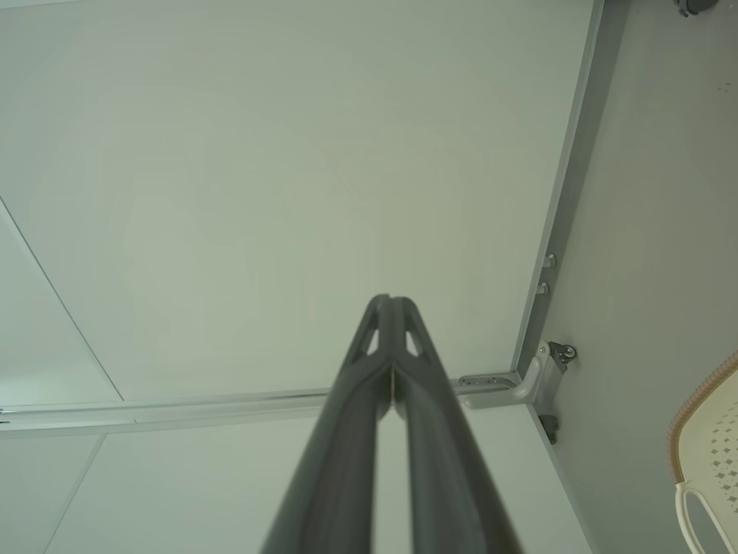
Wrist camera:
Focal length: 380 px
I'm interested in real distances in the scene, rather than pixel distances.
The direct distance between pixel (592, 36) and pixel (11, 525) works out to 1565 mm.
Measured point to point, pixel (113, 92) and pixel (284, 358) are 705 mm apart.
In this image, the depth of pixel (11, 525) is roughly 809 mm.
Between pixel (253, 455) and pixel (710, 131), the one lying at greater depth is pixel (253, 455).
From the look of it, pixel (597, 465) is 843 mm from the camera.
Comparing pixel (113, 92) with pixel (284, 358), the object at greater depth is pixel (284, 358).
